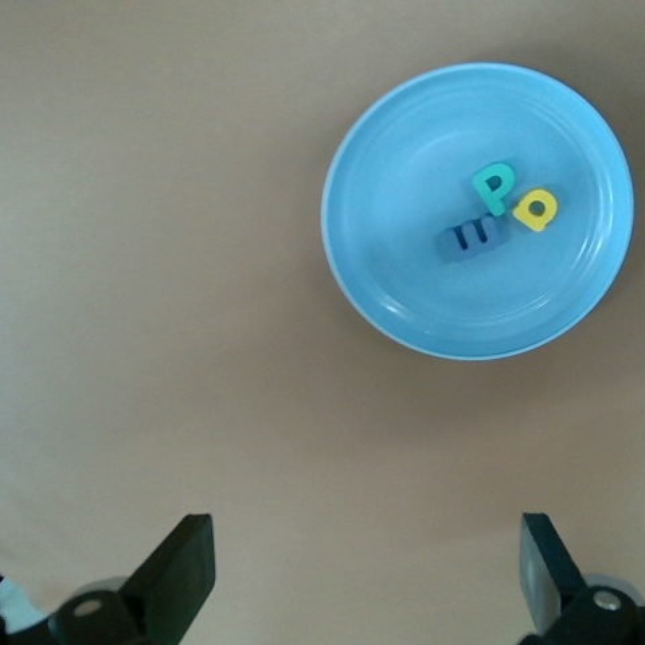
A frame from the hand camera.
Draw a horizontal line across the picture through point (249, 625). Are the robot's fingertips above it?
Yes.

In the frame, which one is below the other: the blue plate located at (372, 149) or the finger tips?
The finger tips.

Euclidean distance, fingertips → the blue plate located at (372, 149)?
Approximately 24.2 centimeters.

